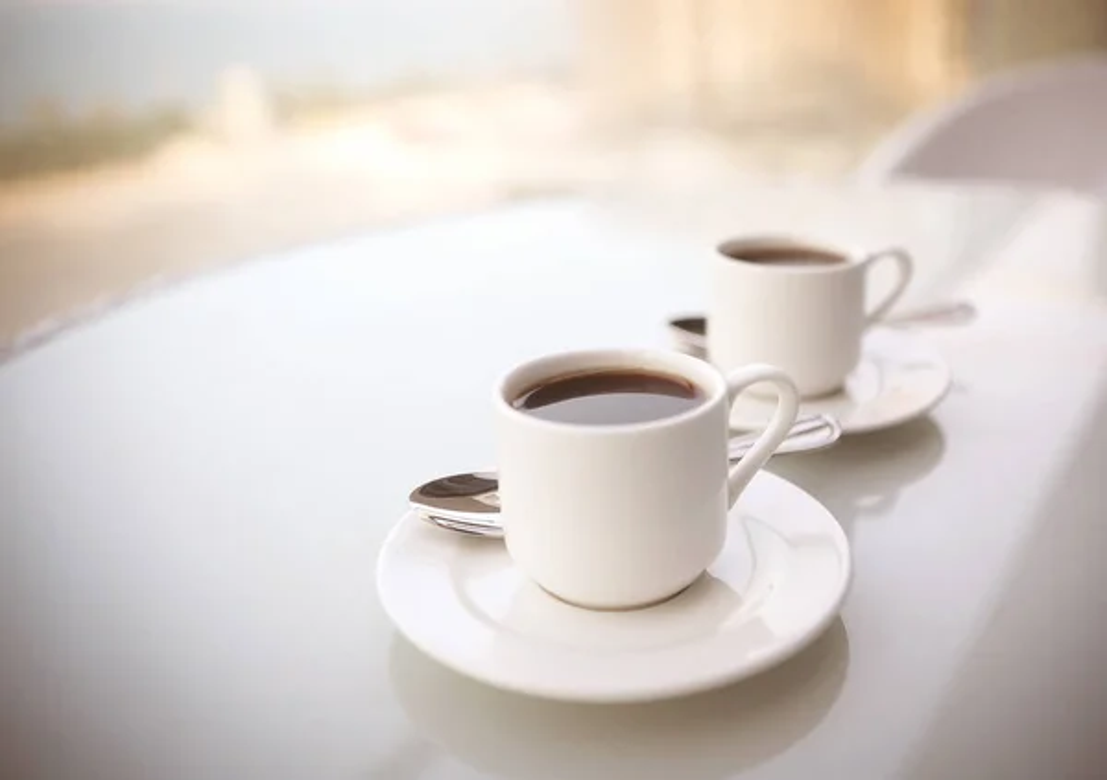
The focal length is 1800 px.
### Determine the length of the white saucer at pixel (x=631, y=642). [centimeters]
The physical length of the white saucer at pixel (x=631, y=642) comes to roughly 11.5 cm.

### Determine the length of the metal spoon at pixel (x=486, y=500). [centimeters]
The physical length of the metal spoon at pixel (x=486, y=500) comes to roughly 12.1 cm.

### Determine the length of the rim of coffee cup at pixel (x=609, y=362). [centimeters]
The physical length of the rim of coffee cup at pixel (x=609, y=362) comes to roughly 6.3 cm.

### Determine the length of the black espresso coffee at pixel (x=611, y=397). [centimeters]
The physical length of the black espresso coffee at pixel (x=611, y=397) comes to roughly 5.2 cm.

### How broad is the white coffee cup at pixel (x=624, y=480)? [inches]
The real-world width of the white coffee cup at pixel (x=624, y=480) is close to 2.6 in.

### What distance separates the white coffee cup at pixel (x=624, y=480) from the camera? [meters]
The white coffee cup at pixel (x=624, y=480) sits 0.449 m from the camera.

